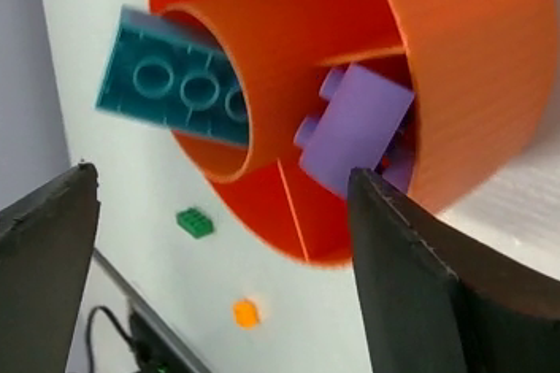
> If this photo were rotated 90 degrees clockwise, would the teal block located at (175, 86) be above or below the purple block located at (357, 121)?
above
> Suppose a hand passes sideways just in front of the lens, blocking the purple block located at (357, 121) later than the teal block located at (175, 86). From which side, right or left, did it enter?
left
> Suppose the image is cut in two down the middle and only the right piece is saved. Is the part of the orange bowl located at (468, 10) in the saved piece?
yes
